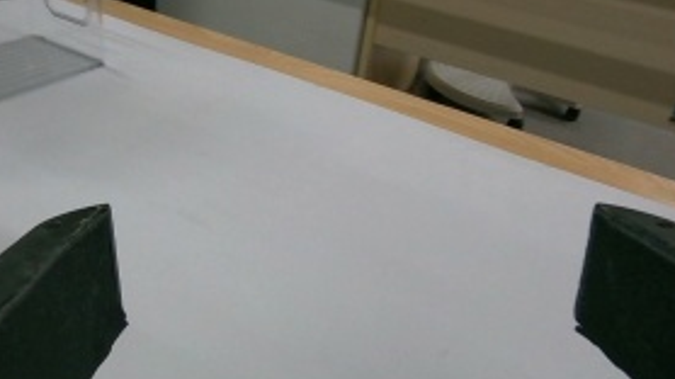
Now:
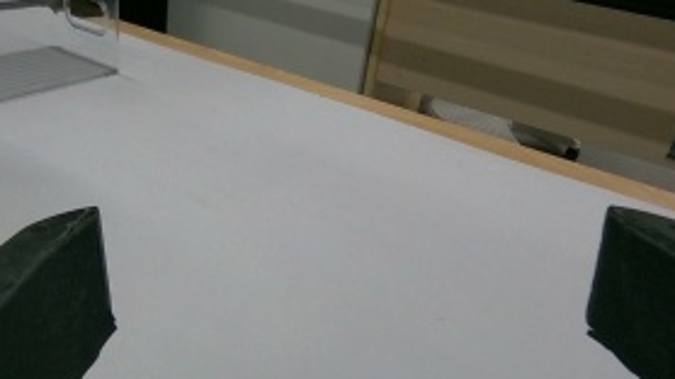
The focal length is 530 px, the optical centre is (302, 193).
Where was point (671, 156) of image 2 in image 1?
[674, 120]
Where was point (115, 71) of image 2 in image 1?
[100, 63]
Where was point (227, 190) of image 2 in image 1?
[219, 202]
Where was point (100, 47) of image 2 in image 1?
[84, 35]
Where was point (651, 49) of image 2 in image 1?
[658, 9]
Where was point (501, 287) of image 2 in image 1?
[502, 306]
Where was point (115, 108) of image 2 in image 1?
[102, 106]
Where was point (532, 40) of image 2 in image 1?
[535, 0]
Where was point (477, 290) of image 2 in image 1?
[477, 310]
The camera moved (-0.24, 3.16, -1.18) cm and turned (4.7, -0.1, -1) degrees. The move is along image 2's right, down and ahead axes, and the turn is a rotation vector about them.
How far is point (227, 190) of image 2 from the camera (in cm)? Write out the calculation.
Match in image 1: (219, 202)
Lens distortion: small
Corrected for the turn = (219, 202) rotated by (-4.7, 0.1, 1) degrees = (219, 244)
Shift in y = 244 − 190 = 54 px
Pixels from centre = 244 − 193 = 51 px
Depth = (focal length × move down − pixels from centre × move ahead) / shift = (530 × 3.16 − 51 × (-1.18)) / 54 = (1674.8 − (-60.18)) / 54 = 1734.98 / 54 = 32.1 cm
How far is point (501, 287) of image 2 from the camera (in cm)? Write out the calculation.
Match in image 1: (502, 306)
Lens distortion: small
Corrected for the turn = (502, 306) rotated by (-4.7, 0.1, 1) degrees = (505, 356)
Shift in y = 356 − 287 = 69 px
Pixels from centre = 356 − 193 = 163 px
Depth = (focal length × move down − pixels from centre × move ahead) / shift = (530 × 3.16 − 163 × (-1.18)) / 69 = (1674.8 − (-192.34)) / 69 = 1867.14 / 69 = 27.1 cm
